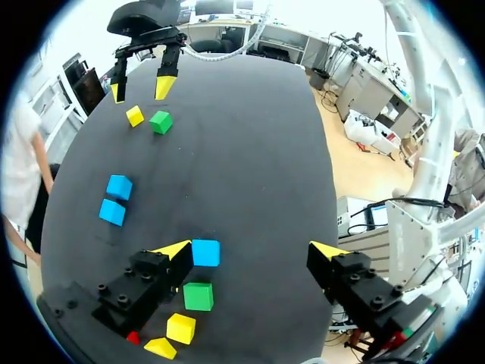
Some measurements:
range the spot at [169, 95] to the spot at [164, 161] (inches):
8.1
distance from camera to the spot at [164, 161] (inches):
9.3
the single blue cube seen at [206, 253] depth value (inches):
6.4
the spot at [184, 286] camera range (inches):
5.6
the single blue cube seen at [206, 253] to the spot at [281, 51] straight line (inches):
110.6
